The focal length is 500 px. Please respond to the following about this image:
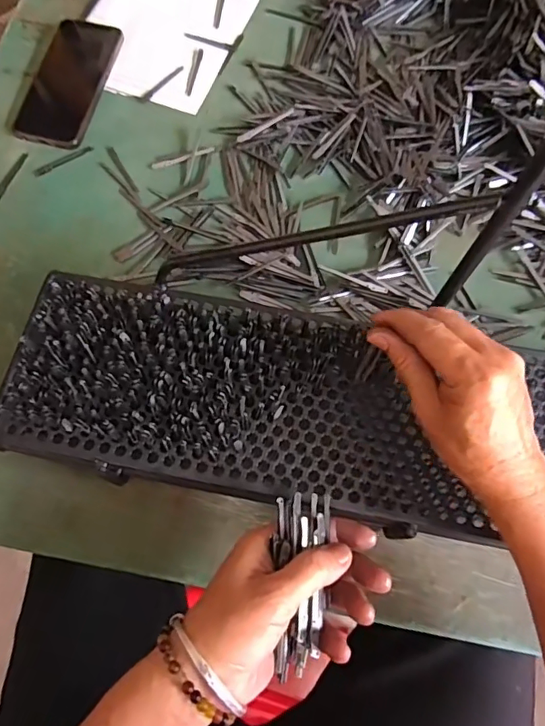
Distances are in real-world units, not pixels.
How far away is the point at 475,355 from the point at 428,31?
0.501 m

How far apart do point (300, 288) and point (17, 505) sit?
0.307m

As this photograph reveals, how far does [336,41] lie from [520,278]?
345 millimetres

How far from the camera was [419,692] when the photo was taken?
1.349 feet

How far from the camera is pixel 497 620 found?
1.263 ft

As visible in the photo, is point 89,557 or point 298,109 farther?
point 298,109

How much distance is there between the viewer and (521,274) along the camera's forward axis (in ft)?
1.587

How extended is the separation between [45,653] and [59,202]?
1.406 ft

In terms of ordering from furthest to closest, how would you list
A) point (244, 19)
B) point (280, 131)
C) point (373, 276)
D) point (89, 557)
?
point (244, 19) → point (280, 131) → point (373, 276) → point (89, 557)

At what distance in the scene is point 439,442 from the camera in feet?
0.992

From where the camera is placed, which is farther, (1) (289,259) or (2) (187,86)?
(2) (187,86)

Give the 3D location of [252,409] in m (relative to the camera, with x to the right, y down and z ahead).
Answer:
(-0.015, 0.034, 0.365)

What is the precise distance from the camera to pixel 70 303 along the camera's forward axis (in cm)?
37.8

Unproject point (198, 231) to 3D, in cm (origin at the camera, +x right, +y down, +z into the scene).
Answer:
(-7.3, -13.0, 48.9)

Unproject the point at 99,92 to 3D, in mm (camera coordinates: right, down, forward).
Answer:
(-193, -302, 548)

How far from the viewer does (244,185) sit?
0.513m

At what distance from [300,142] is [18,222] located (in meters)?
0.303

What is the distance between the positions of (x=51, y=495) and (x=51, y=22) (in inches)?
21.86

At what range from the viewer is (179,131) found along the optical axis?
1.761 feet

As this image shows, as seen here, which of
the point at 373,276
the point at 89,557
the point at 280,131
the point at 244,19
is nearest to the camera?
the point at 89,557

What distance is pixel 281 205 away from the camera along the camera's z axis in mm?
504

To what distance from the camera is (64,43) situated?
0.561 metres

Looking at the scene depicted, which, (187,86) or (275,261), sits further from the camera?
(187,86)
